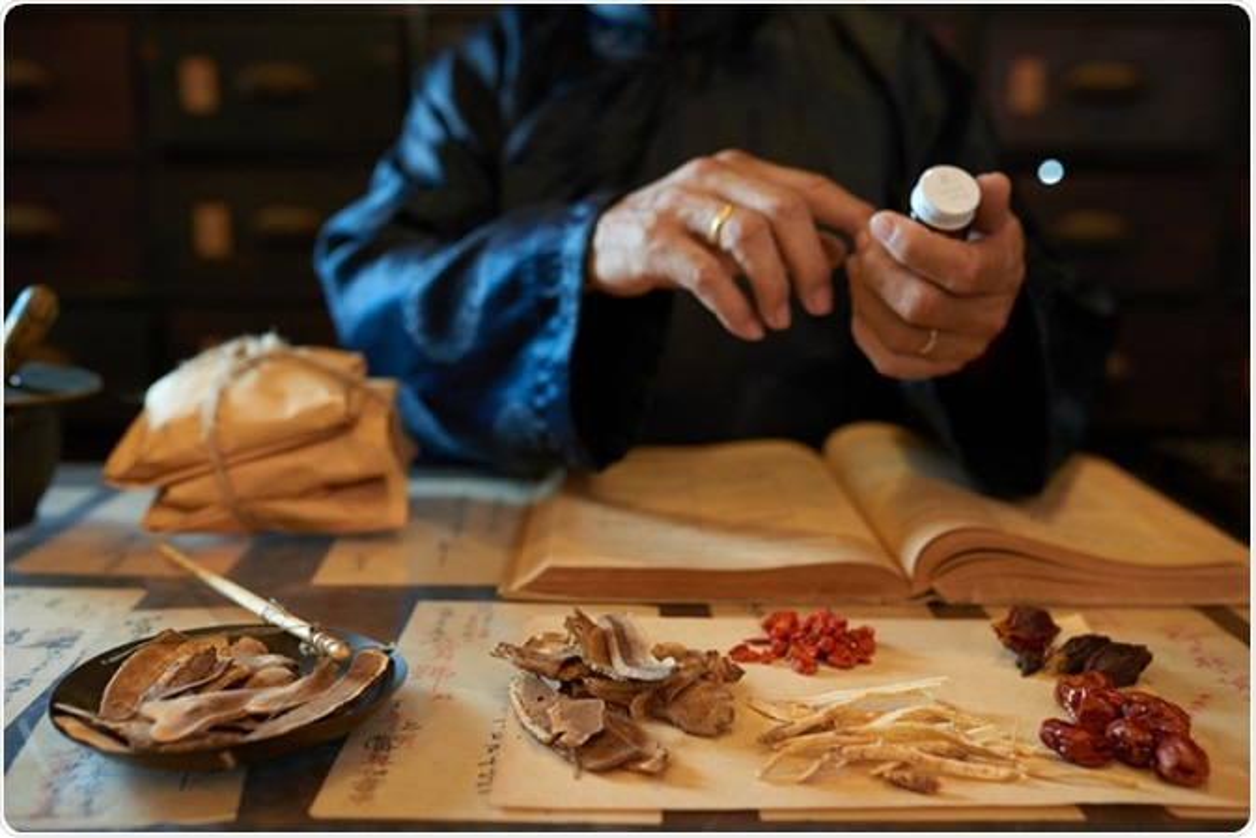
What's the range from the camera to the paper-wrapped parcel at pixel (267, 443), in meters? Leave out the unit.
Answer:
0.962
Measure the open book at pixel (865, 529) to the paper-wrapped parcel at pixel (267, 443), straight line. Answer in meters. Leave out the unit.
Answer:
0.301
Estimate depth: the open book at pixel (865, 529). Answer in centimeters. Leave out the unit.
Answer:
93.1
